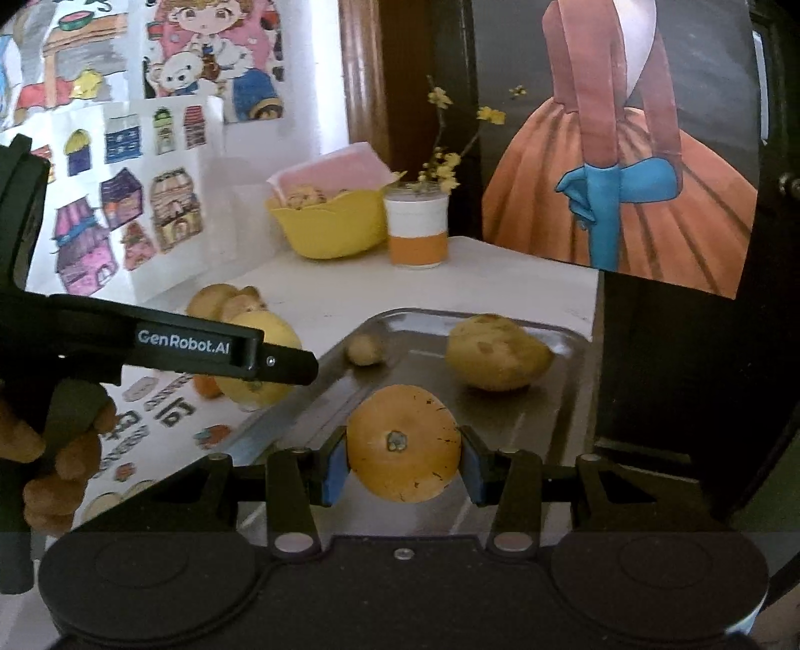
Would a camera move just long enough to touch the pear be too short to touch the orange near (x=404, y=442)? no
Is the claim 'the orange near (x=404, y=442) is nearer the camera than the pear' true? yes
